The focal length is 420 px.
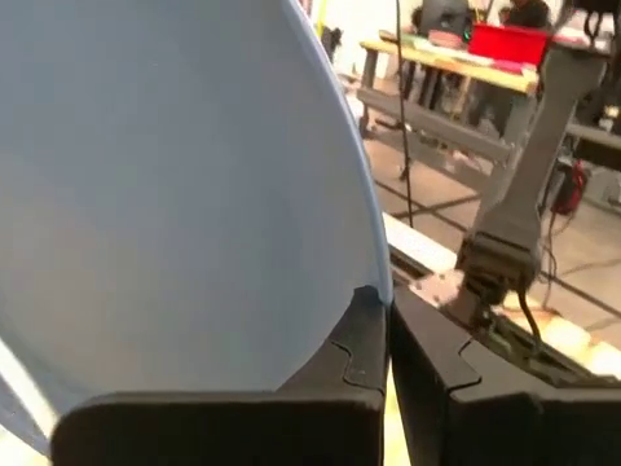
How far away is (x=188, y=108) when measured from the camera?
0.417 ft

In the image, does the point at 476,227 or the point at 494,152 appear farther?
the point at 494,152

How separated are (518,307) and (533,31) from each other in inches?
79.12

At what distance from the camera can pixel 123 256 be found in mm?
161

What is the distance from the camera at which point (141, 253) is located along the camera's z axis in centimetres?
15.8

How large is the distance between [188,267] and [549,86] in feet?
1.726

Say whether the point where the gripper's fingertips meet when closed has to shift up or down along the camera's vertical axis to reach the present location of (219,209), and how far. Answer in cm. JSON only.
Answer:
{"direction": "up", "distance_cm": 2.8}

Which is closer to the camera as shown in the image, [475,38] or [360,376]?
[360,376]

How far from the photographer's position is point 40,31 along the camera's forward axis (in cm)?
13.1

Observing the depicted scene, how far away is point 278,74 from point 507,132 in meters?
2.165

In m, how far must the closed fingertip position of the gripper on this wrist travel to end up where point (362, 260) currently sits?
0.014

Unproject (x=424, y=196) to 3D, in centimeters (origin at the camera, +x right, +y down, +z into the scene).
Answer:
(92.6, -29.7, 331.7)

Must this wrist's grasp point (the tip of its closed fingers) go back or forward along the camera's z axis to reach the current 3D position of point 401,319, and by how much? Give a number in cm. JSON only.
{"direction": "back", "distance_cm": 2.3}

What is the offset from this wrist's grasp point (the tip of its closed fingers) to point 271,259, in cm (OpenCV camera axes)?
(-3.2, -1.1, 3.0)

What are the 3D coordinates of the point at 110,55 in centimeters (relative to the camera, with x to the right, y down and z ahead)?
(-5.9, -5.2, 12.9)

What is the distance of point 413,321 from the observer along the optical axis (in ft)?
0.269

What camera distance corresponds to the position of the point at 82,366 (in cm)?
18.1

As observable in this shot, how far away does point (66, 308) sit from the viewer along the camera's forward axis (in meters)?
0.175

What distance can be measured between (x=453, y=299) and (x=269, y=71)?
0.520 metres

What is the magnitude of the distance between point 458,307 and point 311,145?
1.558ft

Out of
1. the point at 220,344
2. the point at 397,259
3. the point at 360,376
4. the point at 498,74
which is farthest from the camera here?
the point at 498,74

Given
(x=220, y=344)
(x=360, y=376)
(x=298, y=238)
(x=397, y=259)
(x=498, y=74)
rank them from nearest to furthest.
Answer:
(x=360, y=376), (x=298, y=238), (x=220, y=344), (x=397, y=259), (x=498, y=74)

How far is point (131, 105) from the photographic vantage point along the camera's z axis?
0.134m

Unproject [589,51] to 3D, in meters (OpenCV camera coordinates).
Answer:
(0.340, -0.222, 0.480)

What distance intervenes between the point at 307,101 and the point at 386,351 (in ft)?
0.204

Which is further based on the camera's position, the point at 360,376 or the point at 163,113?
the point at 163,113

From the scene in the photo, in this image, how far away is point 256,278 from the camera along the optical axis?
14.4 cm
